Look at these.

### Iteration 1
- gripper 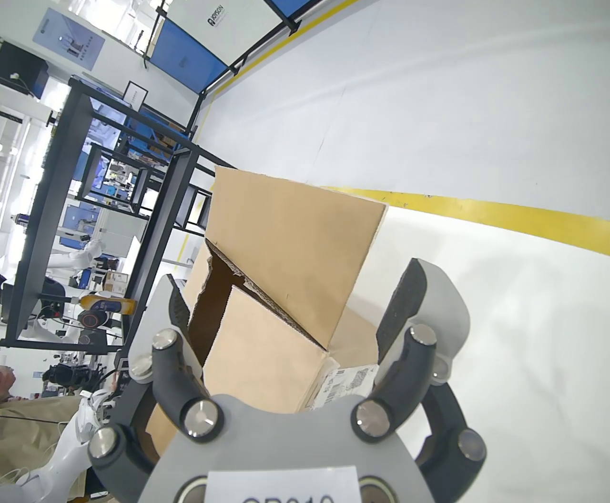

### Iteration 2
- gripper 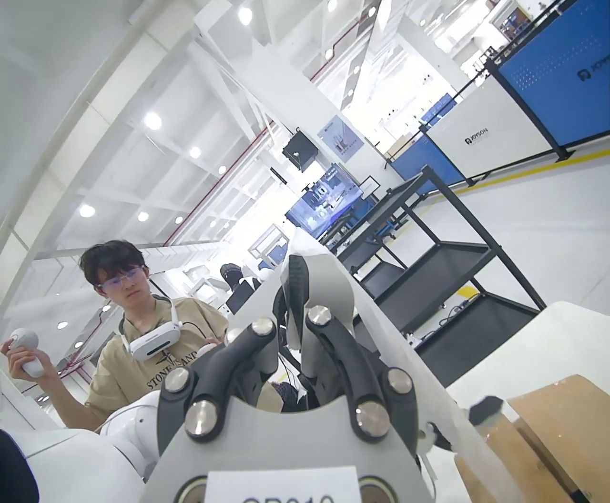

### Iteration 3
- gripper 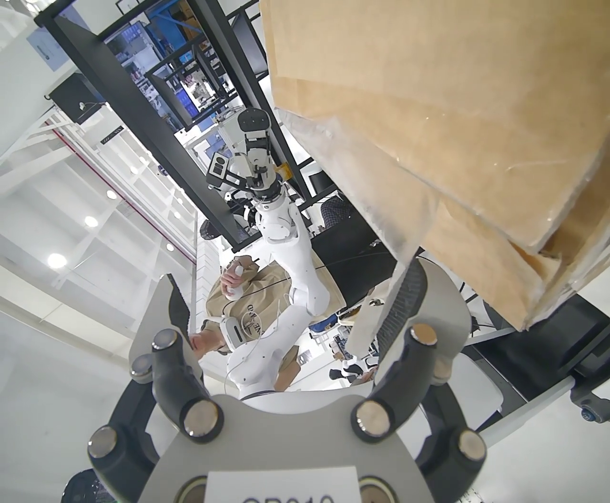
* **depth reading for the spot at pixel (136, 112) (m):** 0.6
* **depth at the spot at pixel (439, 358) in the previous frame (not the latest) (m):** 1.0
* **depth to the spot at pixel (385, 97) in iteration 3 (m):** 0.1
